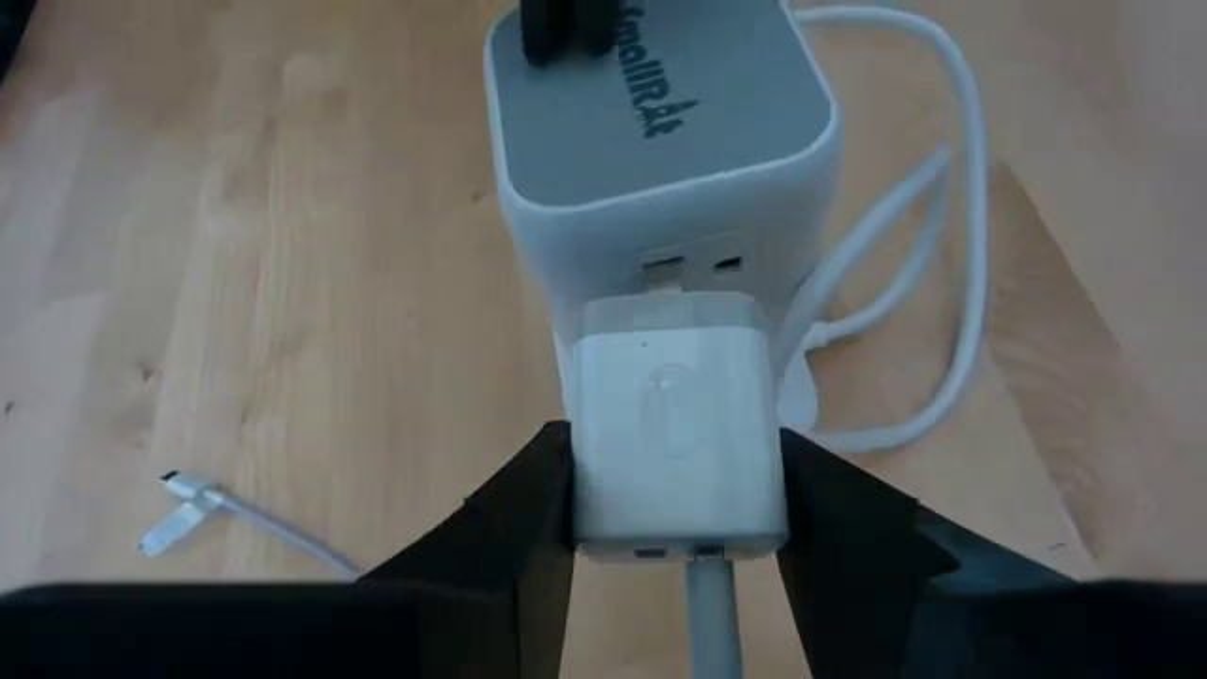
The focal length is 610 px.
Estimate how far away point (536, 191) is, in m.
0.11
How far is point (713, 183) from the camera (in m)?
0.10
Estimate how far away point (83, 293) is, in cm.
31.3
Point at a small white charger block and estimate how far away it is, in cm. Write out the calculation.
Pixel: (676, 430)
Edge pixels: (675, 292), (681, 556)
Size in the image = sqrt((681 - 675)^2 + (556 - 292)^2) = 264 px
Real size ≈ 3.9 cm
Depth = focal length * real size / size in the image = 610 * 3.9 / 264 = 9.0 cm
